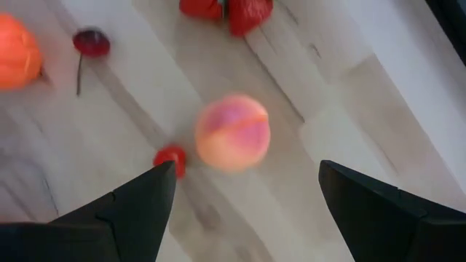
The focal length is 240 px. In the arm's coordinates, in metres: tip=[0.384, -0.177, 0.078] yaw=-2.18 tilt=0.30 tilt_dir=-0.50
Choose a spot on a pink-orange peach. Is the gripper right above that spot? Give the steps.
Pink-orange peach: pixel (231, 126)
Where the gripper would land: (250, 155)
Gap right in the picture: about -0.011 m
Gap up in the picture: about 0.018 m
Picture right, in the arm's axes = (cos(yaw), sin(yaw)) = (cos(-2.18), sin(-2.18)) = (-0.572, -0.820)
Picture up, in the arm's axes = (-sin(yaw), cos(yaw)) = (0.820, -0.572)
Move = gap right * picture right + gap up * picture up = -0.011 * (-0.572, -0.820) + 0.018 * (0.820, -0.572) = (0.021, -0.001) m
Target = tip + move = (0.384, -0.177) + (0.021, -0.001) = (0.405, -0.178) m
Length of the move = sqrt(0.021^2 + (-0.001)^2) = 0.021 m
Lined up (within 0.02 m)? 0.021 >= 0.02, so no
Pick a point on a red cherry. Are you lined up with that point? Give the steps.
Red cherry: pixel (172, 153)
Where the gripper would land: (250, 155)
Gap right in the picture: about -0.057 m
Gap up in the picture: about -0.003 m
Picture right, in the arm's axes = (cos(yaw), sin(yaw)) = (cos(-2.18), sin(-2.18)) = (-0.572, -0.820)
Picture up, in the arm's axes = (-sin(yaw), cos(yaw)) = (0.820, -0.572)
Move = gap right * picture right + gap up * picture up = -0.057 * (-0.572, -0.820) + (-0.003) * (0.820, -0.572) = (0.030, 0.048) m
Target = tip + move = (0.384, -0.177) + (0.030, 0.048) = (0.414, -0.129) m
Length of the move = sqrt(0.030^2 + 0.048^2) = 0.057 m
Lined up (within 0.02 m)? 0.057 >= 0.02, so no
